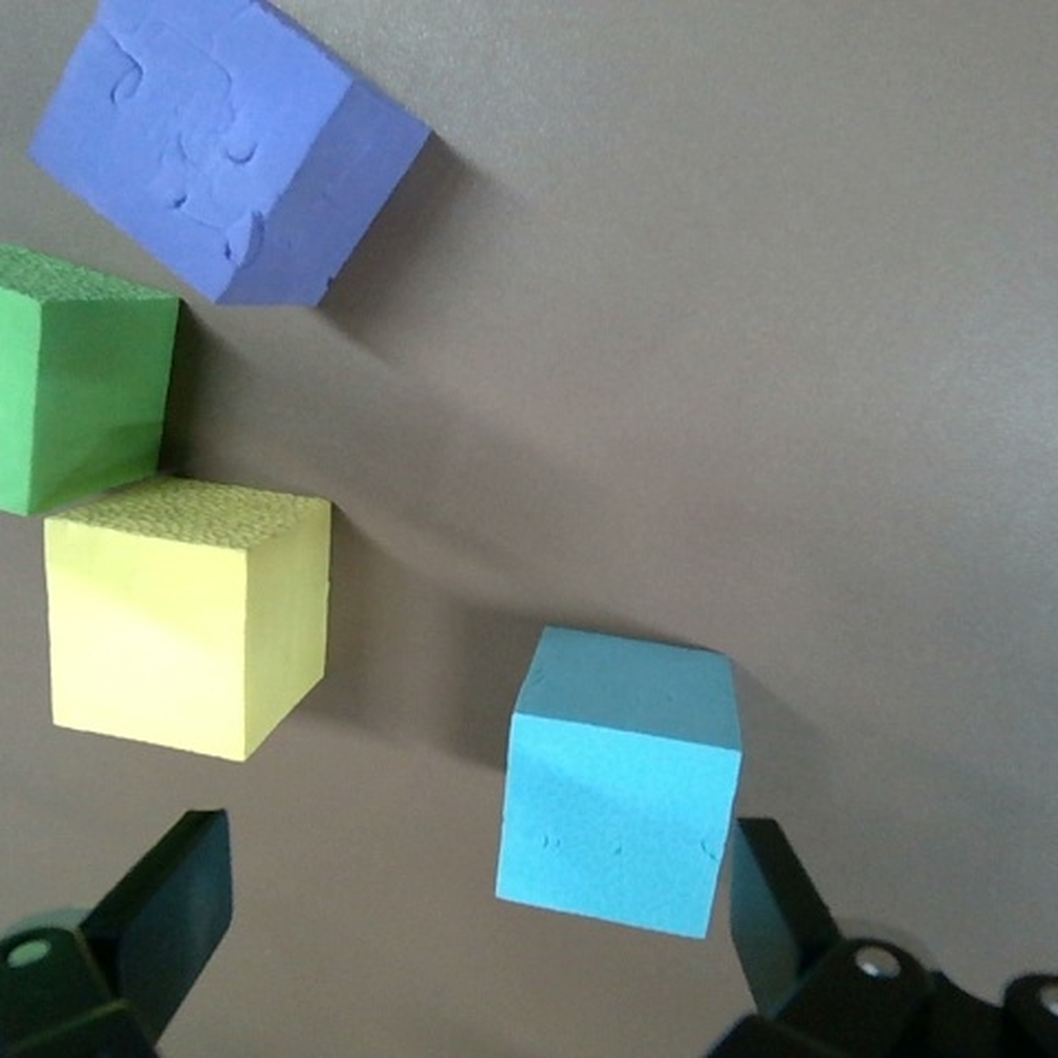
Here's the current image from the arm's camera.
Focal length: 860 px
Q1. What does the yellow block measure across? Write numbers in words.
A1. three inches

Q2. I want to know how far the yellow block is from the camera. Write numbers in words.
A2. nine inches

